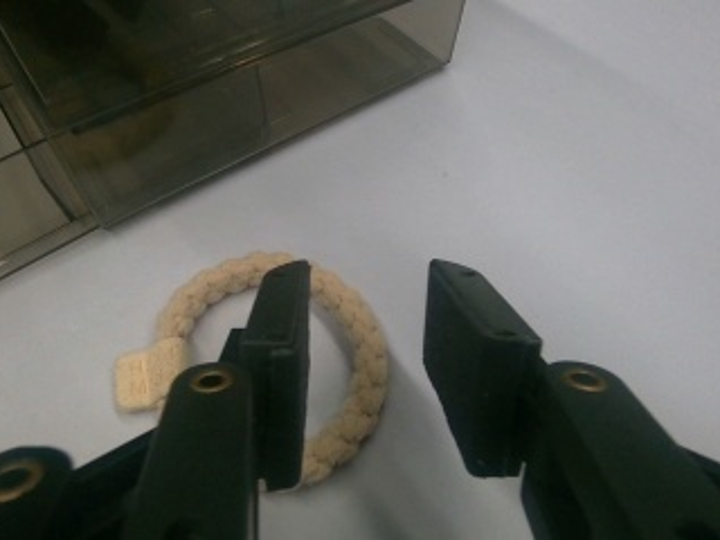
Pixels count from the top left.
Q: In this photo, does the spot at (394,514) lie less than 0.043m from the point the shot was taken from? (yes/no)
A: no
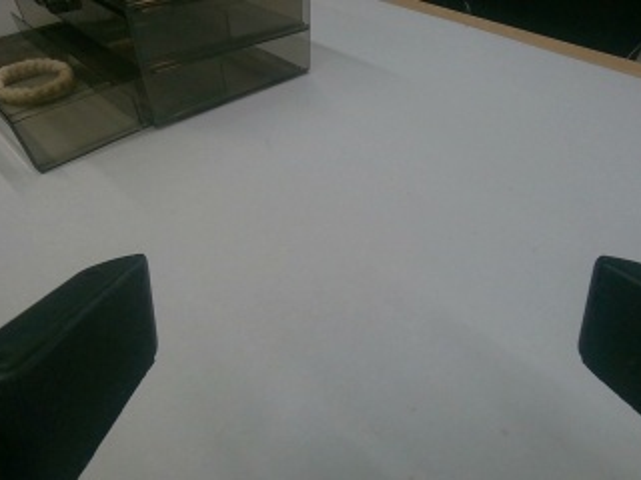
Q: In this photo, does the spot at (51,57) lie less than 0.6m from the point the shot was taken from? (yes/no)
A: yes
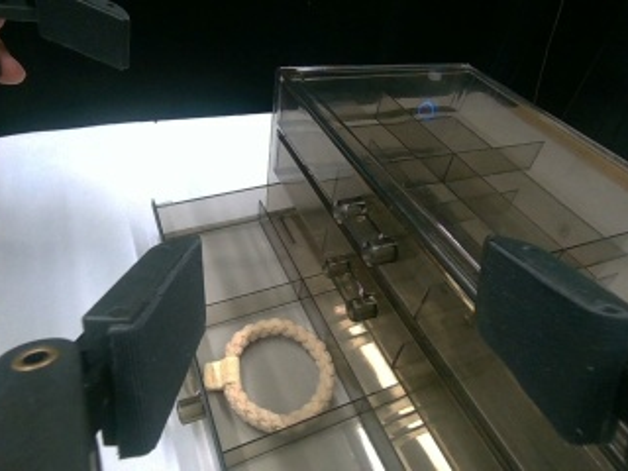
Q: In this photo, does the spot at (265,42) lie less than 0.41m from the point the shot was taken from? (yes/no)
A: no
